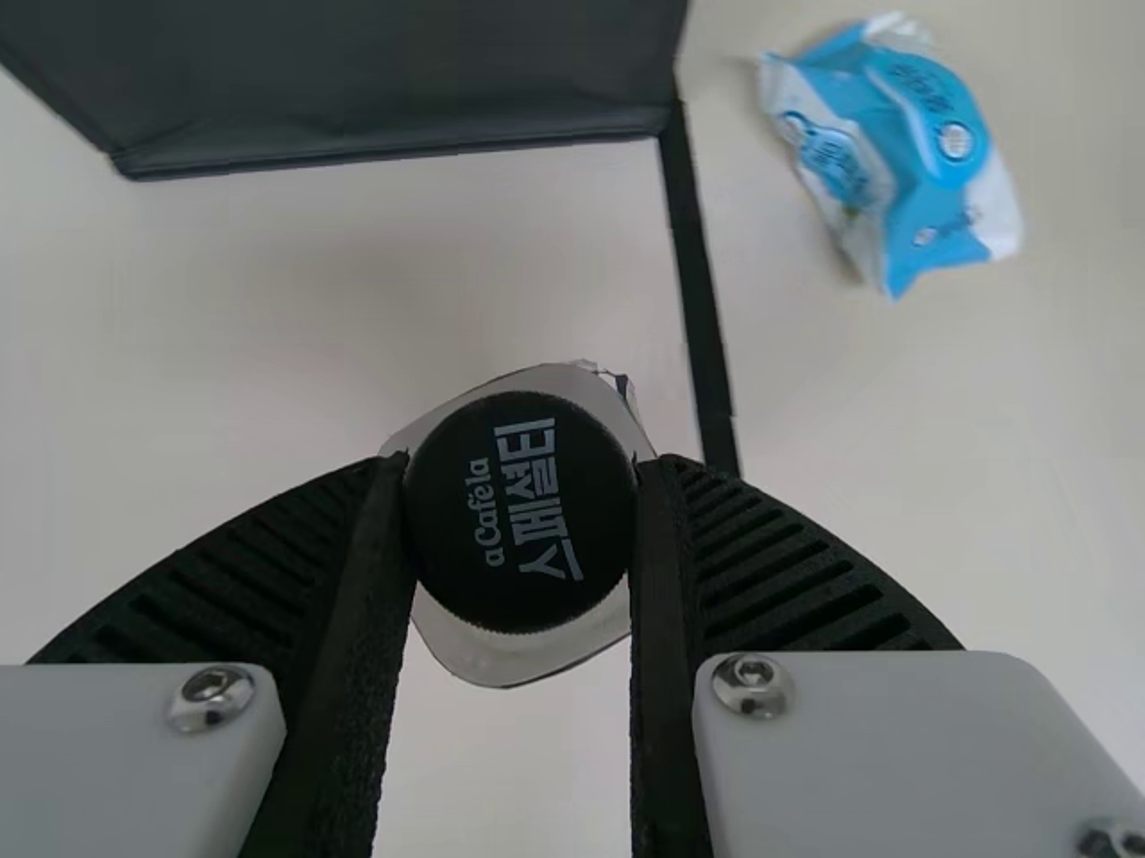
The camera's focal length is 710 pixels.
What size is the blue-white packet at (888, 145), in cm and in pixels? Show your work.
Actual size: about 13.3 cm
Endpoints: (834, 36), (949, 265)
Apparent size = sqrt((949 - 834)^2 + (265 - 36)^2) = 256 px
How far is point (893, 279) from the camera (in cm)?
33.1
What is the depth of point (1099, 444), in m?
0.348
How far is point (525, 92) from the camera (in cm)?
34.0
